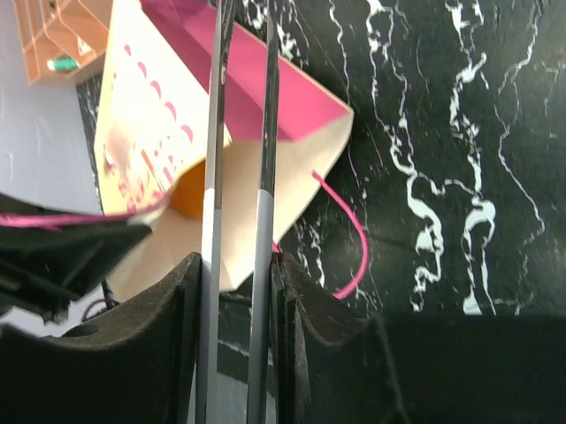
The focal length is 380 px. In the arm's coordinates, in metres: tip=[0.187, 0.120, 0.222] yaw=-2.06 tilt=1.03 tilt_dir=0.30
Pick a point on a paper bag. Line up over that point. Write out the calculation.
Paper bag: at (149, 140)
Spot straight below the gripper: (458, 197)
Offset right in the image ≈ -0.213 m
Offset up in the image ≈ 0.038 m
Image right, in the arm's axes = (cos(yaw), sin(yaw)) = (cos(-2.06), sin(-2.06)) = (-0.470, -0.883)
Image up, in the arm's axes = (-sin(yaw), cos(yaw)) = (0.883, -0.470)
Move = offset right · image right + offset up · image up = -0.213 · (-0.470, -0.883) + 0.038 · (0.883, -0.470) = (0.134, 0.170) m
New position = tip + move = (0.187, 0.120) + (0.134, 0.170) = (0.321, 0.290) m
Length of the move = √(0.134² + 0.170²) = 0.216 m
Lined up already (within 0.02 m)? 0.216 ≥ 0.02, so no
